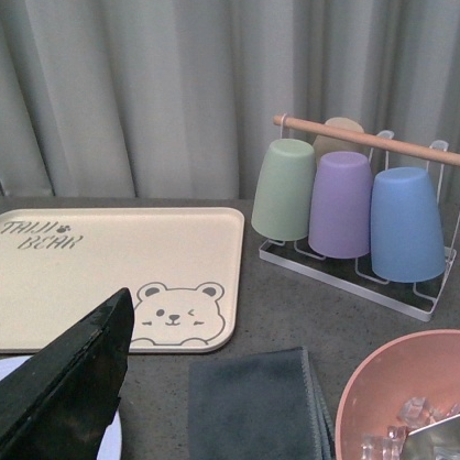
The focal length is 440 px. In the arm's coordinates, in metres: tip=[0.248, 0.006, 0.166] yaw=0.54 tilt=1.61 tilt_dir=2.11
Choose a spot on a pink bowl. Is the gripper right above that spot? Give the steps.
Pink bowl: pixel (423, 400)
Going straight down, the gripper lands: below the image
Gap right in the image ~ 0.110 m
Gap up in the image ~ 0.159 m
Image right, in the arm's axes = (cos(yaw), sin(yaw)) = (cos(0.54), sin(0.54)) = (0.858, 0.514)
Image up, in the arm's axes = (-sin(yaw), cos(yaw)) = (-0.514, 0.858)
Move = gap right * image right + gap up * image up = 0.110 * (0.858, 0.514) + 0.159 * (-0.514, 0.858) = (0.013, 0.193) m
Target = tip + move = (0.248, 0.006) + (0.013, 0.193) = (0.261, 0.199) m
Length of the move = sqrt(0.013**2 + 0.193**2) = 0.193 m
Lined up (within 0.02 m)? 0.193 >= 0.02, so no
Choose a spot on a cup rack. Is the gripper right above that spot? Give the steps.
Cup rack: pixel (376, 141)
Going straight down, the gripper lands: below the image
Gap right in the image ~ 0.109 m
Gap up in the image ~ 0.392 m
Image right, in the arm's axes = (cos(yaw), sin(yaw)) = (cos(0.54), sin(0.54)) = (0.858, 0.514)
Image up, in the arm's axes = (-sin(yaw), cos(yaw)) = (-0.514, 0.858)
Move = gap right * image right + gap up * image up = 0.109 * (0.858, 0.514) + 0.392 * (-0.514, 0.858) = (-0.108, 0.392) m
Target = tip + move = (0.248, 0.006) + (-0.108, 0.392) = (0.140, 0.398) m
Length of the move = sqrt((-0.108)**2 + 0.392**2) = 0.407 m
Lined up (within 0.02 m)? 0.407 >= 0.02, so no
